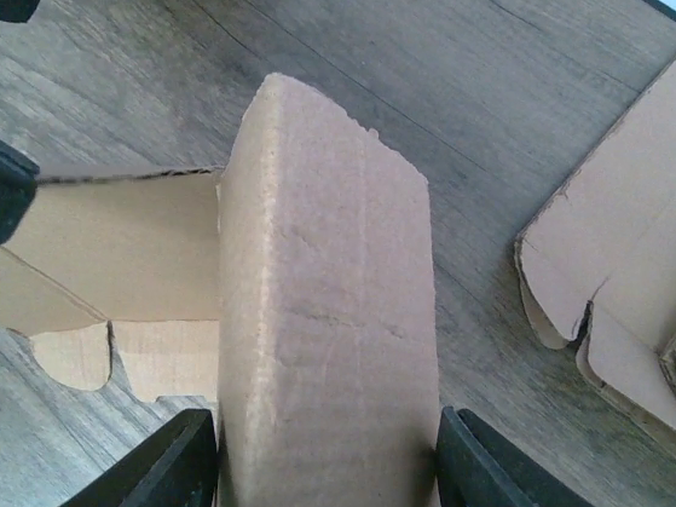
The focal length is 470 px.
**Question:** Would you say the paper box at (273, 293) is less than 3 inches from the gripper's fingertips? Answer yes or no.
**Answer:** yes

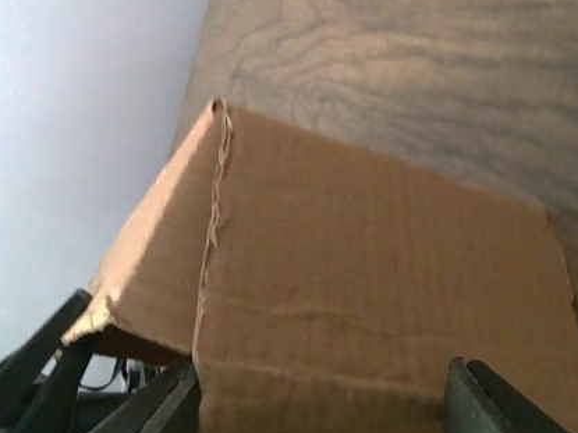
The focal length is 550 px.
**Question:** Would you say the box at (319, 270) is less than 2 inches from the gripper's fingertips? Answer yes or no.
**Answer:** yes

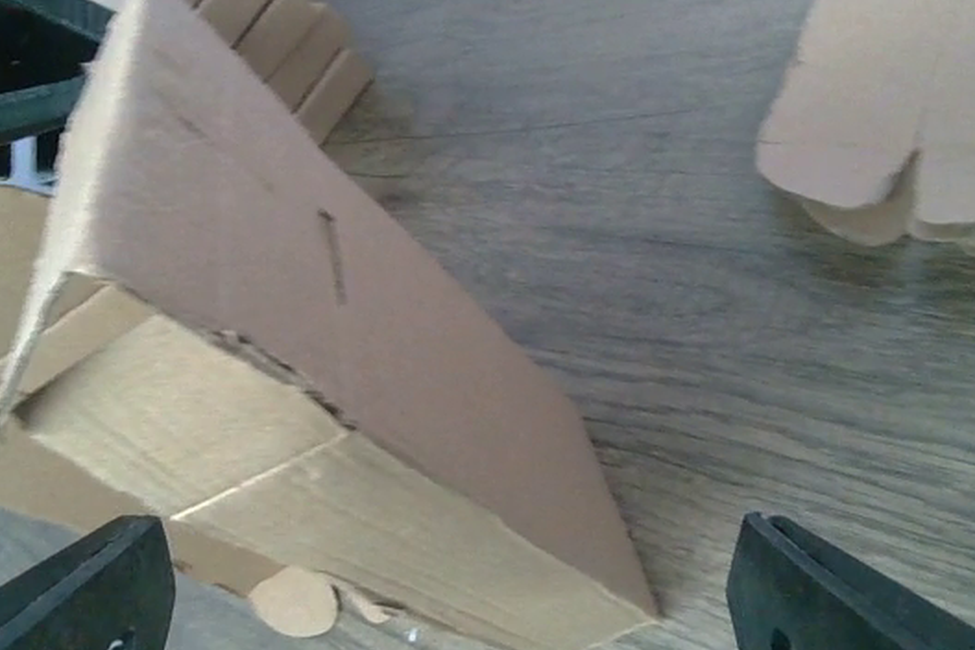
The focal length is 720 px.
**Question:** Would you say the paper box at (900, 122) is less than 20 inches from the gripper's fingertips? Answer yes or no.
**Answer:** yes

